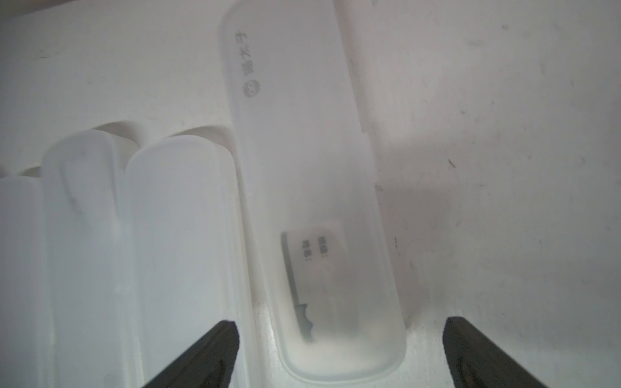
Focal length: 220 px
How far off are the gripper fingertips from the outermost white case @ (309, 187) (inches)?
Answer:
3 inches.
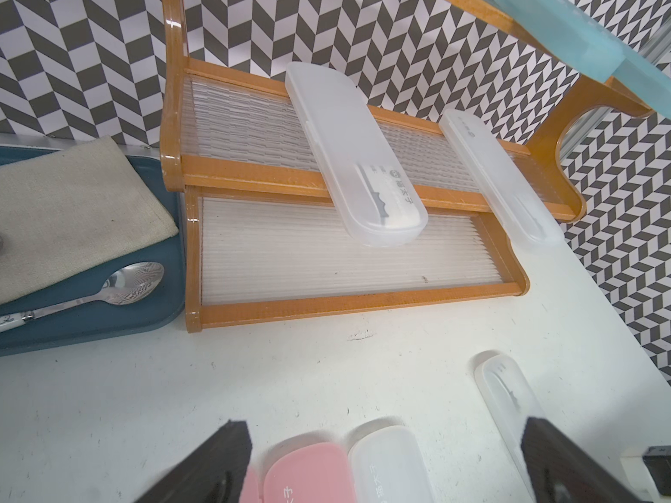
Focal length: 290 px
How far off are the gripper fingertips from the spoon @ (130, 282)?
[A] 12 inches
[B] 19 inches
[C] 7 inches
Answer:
[A] 12 inches
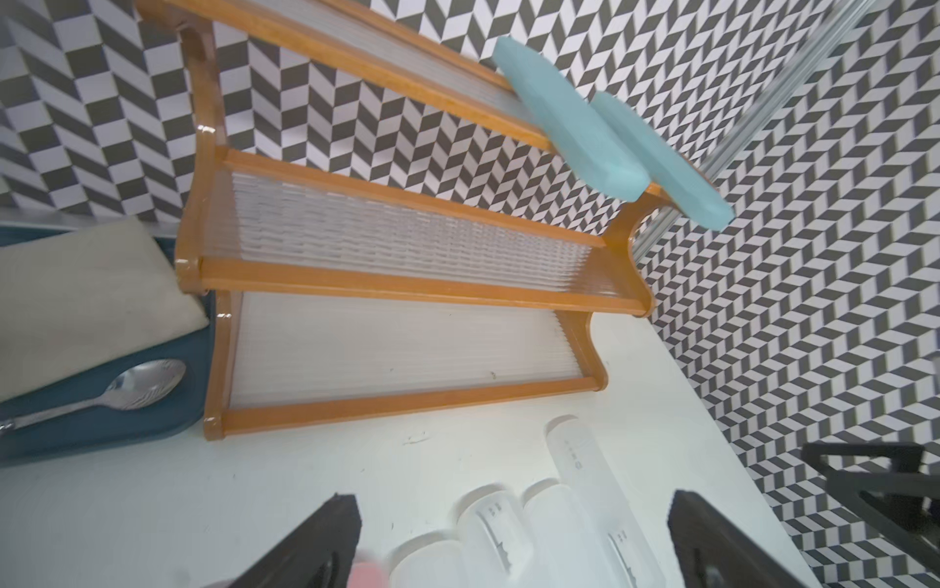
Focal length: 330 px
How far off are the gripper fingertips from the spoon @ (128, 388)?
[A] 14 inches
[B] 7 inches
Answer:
[A] 14 inches
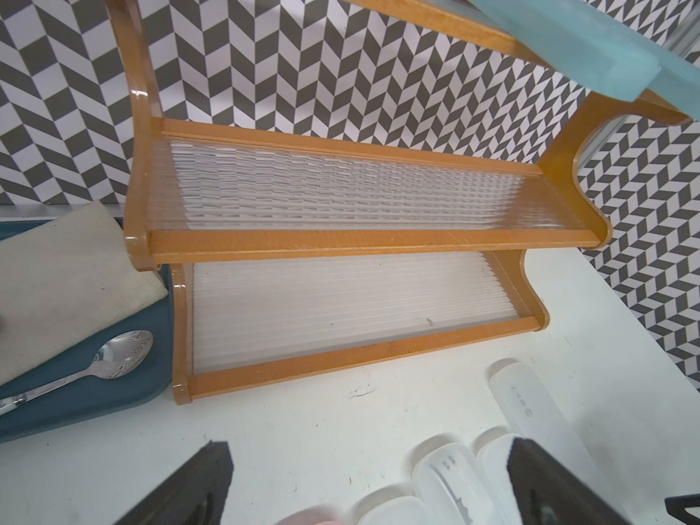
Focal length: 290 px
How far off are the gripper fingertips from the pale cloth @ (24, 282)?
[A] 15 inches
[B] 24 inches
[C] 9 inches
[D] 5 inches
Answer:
[A] 15 inches
